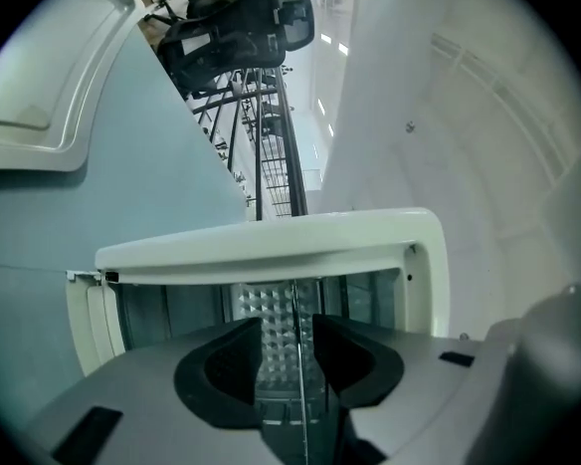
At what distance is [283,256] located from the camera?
6.3cm

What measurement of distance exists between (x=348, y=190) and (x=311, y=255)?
15.224ft

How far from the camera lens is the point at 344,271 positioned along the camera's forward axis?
0.066 m

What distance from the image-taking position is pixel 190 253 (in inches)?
2.57

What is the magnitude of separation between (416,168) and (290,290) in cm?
329.7

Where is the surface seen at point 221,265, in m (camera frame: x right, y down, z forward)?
(-0.033, 0.015, 0.066)

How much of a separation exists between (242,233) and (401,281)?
0.080 metres

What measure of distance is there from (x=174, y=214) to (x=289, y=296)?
10.13 inches

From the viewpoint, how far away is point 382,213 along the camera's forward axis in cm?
6.4

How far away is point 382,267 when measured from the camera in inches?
2.55

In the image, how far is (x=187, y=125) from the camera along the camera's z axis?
23.6cm

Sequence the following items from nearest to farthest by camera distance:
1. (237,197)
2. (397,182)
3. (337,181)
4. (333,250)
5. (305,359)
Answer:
(333,250) < (305,359) < (237,197) < (397,182) < (337,181)

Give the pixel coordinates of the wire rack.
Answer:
[297, 381]

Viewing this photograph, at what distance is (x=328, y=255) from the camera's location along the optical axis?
6.3cm

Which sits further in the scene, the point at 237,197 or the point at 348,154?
the point at 348,154

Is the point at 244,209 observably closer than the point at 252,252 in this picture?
No

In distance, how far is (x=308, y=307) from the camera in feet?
0.915

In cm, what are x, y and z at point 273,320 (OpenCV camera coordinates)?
(-3.5, 18.1, 27.9)
